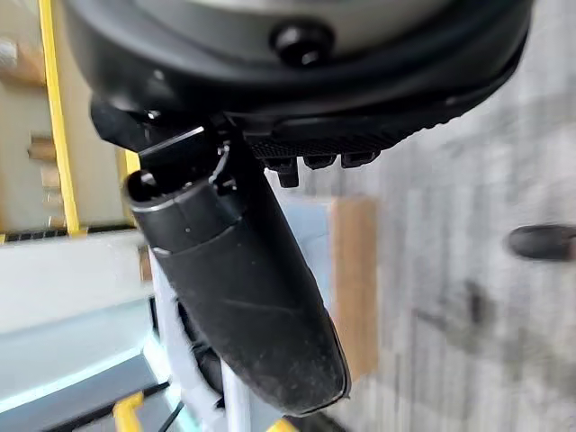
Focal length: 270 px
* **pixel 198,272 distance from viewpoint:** 2.4 inches
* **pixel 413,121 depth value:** 2.4 inches
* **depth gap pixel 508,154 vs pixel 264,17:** 18.0 inches
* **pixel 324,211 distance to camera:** 24.0 inches
